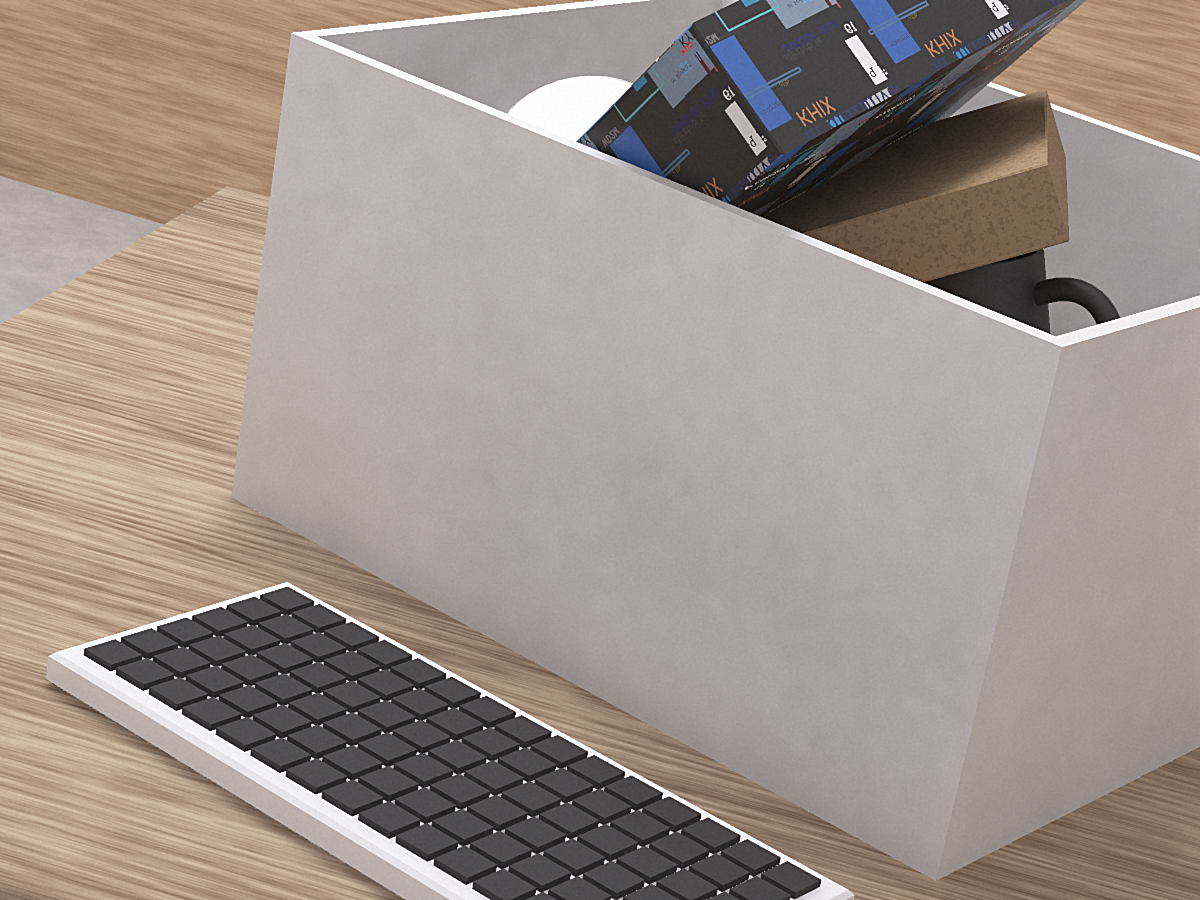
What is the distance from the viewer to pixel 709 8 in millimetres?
1497

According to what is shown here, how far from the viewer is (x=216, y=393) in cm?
148.4

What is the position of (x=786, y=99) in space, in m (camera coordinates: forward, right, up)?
(1.143, 0.071, 0.134)

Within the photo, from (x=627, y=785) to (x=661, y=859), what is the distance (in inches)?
2.14

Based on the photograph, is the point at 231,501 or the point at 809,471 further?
the point at 231,501

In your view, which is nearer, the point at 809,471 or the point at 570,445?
the point at 809,471

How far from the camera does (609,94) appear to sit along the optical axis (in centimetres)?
133.8

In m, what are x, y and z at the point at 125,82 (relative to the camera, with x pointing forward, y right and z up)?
(4.446, -0.706, 0.547)

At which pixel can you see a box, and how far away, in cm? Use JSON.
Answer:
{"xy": [809, 88], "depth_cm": 115.2}

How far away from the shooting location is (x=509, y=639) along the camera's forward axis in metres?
1.269

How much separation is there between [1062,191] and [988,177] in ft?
0.195

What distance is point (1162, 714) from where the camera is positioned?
1.250 meters

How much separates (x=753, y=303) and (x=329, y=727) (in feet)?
0.754

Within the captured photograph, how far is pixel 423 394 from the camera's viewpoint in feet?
4.186

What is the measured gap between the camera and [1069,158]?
4.550ft

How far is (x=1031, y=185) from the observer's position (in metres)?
1.183

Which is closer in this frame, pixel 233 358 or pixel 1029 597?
pixel 1029 597

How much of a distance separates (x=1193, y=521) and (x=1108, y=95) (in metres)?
2.774
